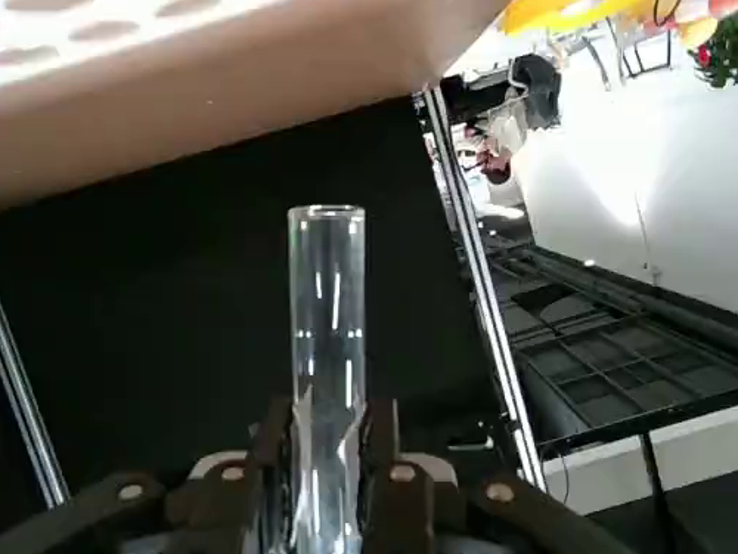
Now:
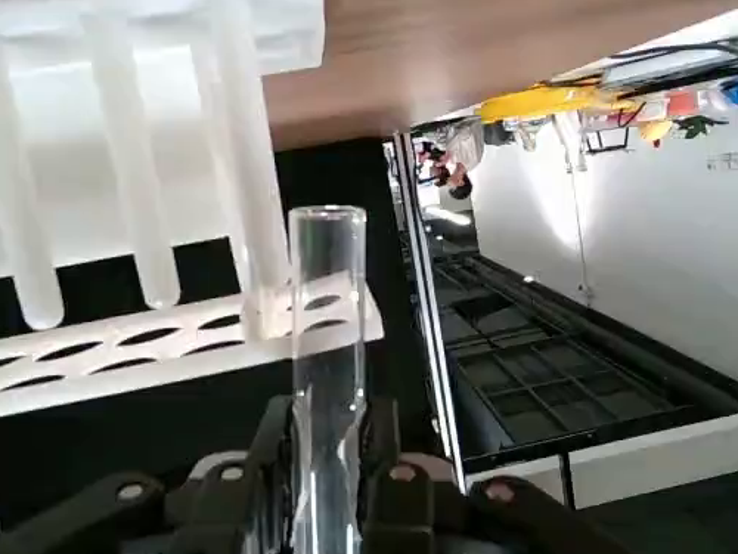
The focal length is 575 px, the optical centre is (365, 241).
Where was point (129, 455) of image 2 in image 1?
[191, 438]
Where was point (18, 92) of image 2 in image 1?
out of view
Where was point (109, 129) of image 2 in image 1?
out of view
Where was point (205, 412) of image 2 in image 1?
[262, 390]
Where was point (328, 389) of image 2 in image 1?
moved
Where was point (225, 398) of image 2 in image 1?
[280, 374]
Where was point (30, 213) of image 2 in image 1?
out of view
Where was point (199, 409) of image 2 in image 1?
[256, 388]
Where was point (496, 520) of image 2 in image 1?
on the gripper
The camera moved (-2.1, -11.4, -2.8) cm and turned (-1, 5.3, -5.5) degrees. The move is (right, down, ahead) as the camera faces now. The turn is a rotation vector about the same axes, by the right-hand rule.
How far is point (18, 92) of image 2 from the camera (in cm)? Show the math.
Same point in image 1: out of view, so can't triangulate
Depth by eye ≈ 16.7 cm
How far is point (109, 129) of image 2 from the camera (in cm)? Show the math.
Same point in image 1: out of view, so can't triangulate
Depth by eye ≈ 13.6 cm
